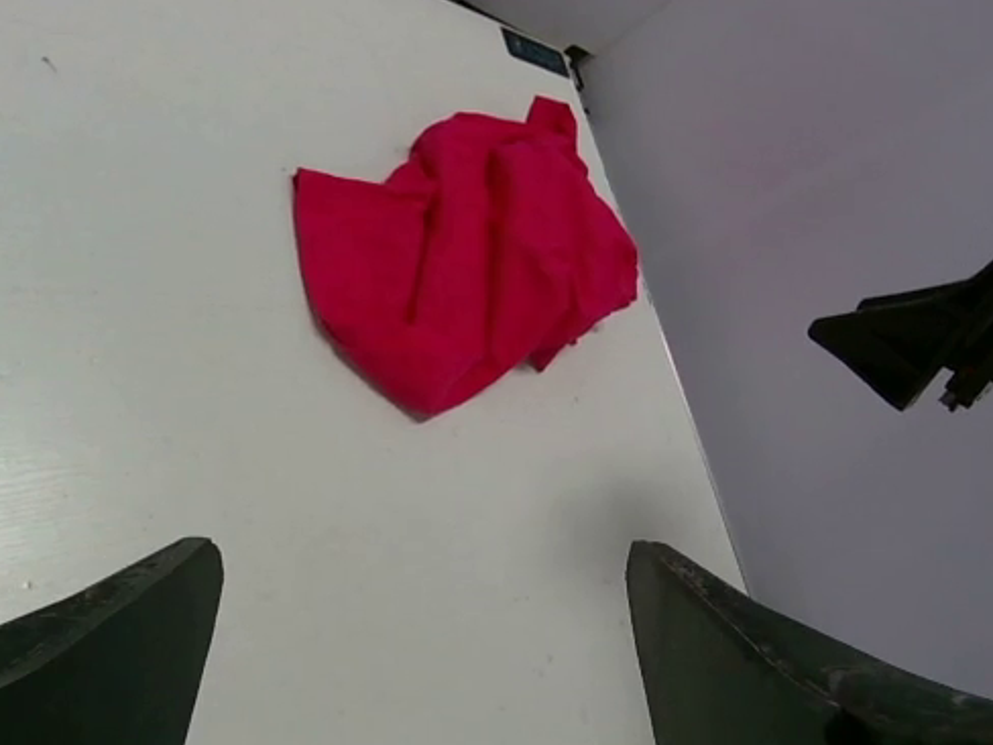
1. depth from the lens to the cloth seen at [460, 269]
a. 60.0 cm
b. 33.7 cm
a
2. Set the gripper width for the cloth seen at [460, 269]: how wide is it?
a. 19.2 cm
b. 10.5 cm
a
